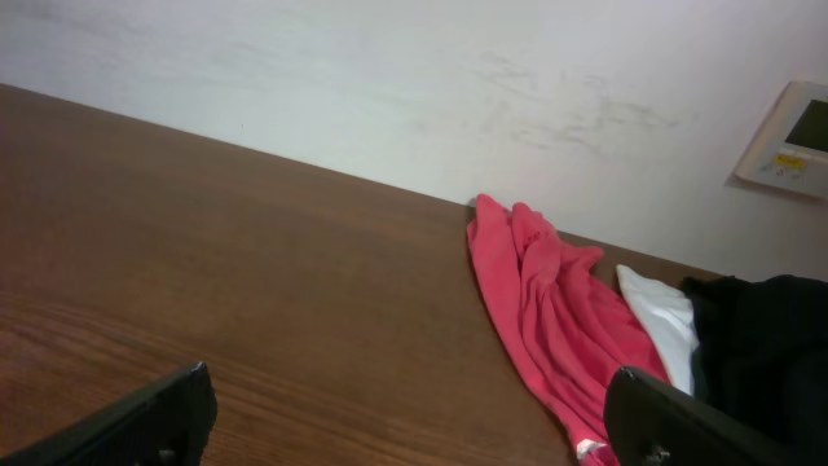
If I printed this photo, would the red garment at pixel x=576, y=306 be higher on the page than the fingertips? yes
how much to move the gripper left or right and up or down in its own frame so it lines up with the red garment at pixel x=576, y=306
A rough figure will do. right: 0.17 m / down: 0.19 m
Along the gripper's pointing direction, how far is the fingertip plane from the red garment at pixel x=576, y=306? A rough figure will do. 0.30 m
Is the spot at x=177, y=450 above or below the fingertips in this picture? below
